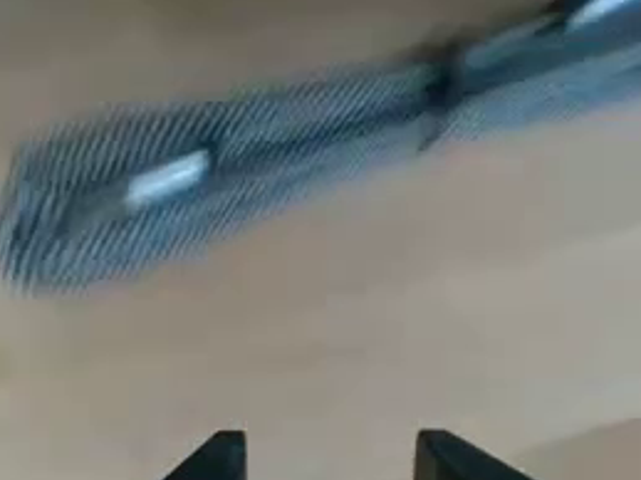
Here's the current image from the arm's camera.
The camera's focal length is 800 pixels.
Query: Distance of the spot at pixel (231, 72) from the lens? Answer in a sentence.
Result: Seen from the camera, the spot at pixel (231, 72) lies at a depth of 18.4 cm.
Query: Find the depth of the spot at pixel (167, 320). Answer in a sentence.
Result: The spot at pixel (167, 320) has a depth from the camera of 18.2 cm.
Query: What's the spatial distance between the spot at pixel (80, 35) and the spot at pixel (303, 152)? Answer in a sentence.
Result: Between the spot at pixel (80, 35) and the spot at pixel (303, 152), the distance is 5.5 cm.
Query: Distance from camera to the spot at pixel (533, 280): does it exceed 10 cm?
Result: yes
